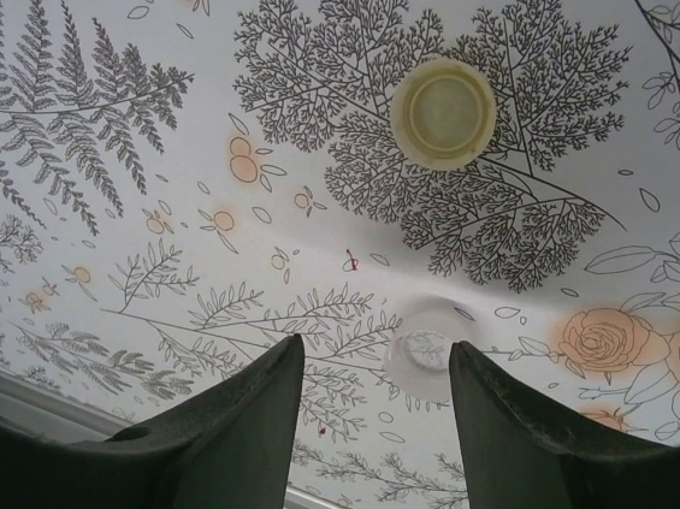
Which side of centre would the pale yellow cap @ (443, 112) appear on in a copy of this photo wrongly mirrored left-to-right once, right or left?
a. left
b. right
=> a
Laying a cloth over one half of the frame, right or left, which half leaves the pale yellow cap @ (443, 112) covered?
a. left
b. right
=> b
